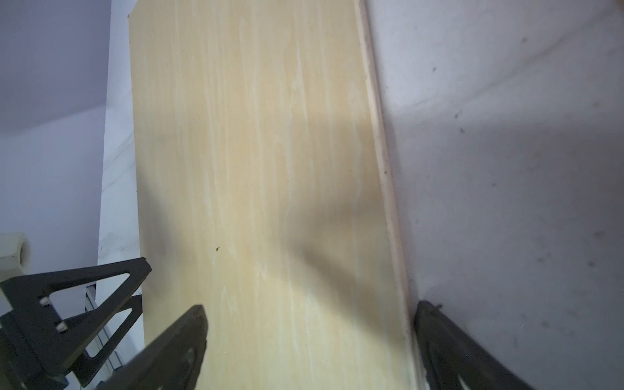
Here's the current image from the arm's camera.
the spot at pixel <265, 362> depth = 14.9 cm.
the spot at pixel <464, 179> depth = 8.8 cm.
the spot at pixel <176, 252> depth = 21.9 cm.
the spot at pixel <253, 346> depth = 15.6 cm.
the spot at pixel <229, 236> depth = 17.0 cm.
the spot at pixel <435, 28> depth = 9.3 cm.
